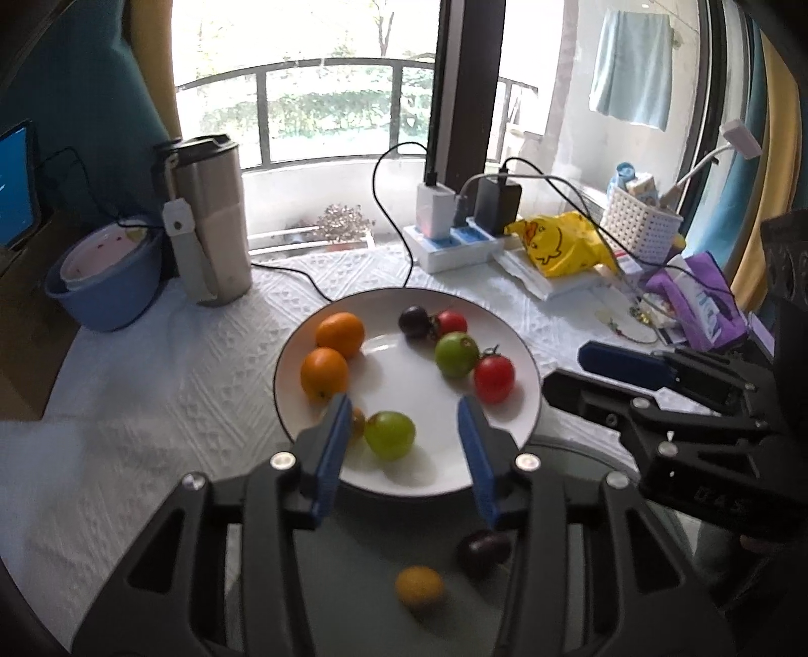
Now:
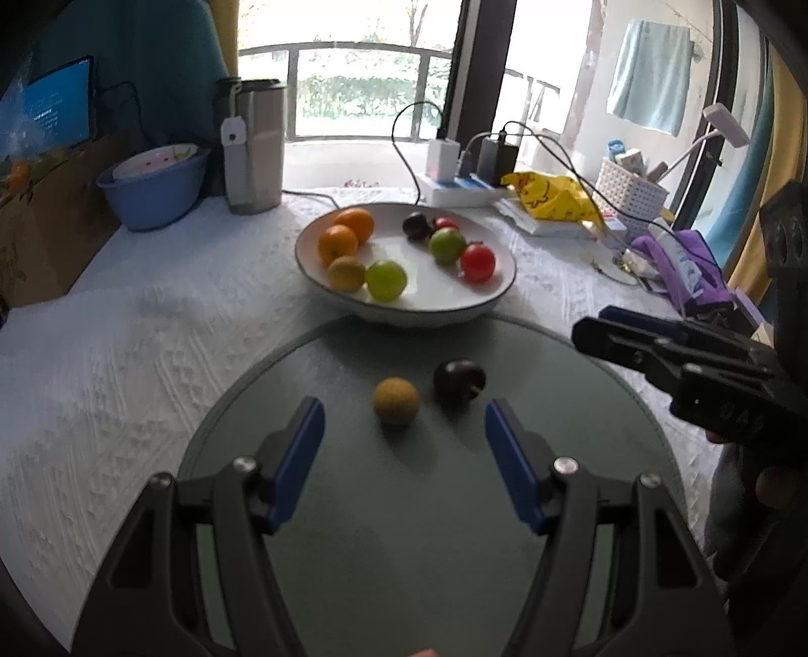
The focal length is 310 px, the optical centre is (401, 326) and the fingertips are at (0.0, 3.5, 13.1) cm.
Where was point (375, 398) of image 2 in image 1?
[398, 592]
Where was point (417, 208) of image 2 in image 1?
[414, 295]
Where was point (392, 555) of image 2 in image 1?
out of view
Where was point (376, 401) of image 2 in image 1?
[401, 595]
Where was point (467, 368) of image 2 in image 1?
[493, 544]
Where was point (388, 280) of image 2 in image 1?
[393, 441]
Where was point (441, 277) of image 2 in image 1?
[451, 396]
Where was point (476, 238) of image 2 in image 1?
[489, 340]
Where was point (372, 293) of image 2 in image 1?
[375, 452]
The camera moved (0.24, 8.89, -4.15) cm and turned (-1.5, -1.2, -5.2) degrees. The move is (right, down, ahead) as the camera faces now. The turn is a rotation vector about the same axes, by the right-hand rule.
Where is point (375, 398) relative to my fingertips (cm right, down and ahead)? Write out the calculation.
In image 1: (398, 592)
Lens distortion: too large to triangulate
Depth by eye ≈ 15.2 cm
Right of the camera = (x - centre x) × depth / focal length = (375 - 401) × 15.2 / 310 = -1.3 cm
Down from the camera = (y - centre y) × depth / focal length = (398 - 326) × 15.2 / 310 = 3.5 cm
From the fingertips = (right, down, depth) - fingertips = (-1.3, 3.5, 15.2) - (0.0, 3.5, 13.1) = (-1.3, 0.0, 2.1) cm
Is that point where the fingertips would close? no
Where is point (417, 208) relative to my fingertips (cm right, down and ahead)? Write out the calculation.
In image 1: (414, 295)
Lens distortion: too large to triangulate
Depth by eye ≈ 30.6 cm
Right of the camera ≈ 1.7 cm
Down from the camera ≈ -12.3 cm
From the fingertips = (right, down, depth) - fingertips = (1.7, -12.3, 30.6) - (0.0, 3.5, 13.1) = (1.7, -15.8, 17.5) cm
Is that point where the fingertips would close? no
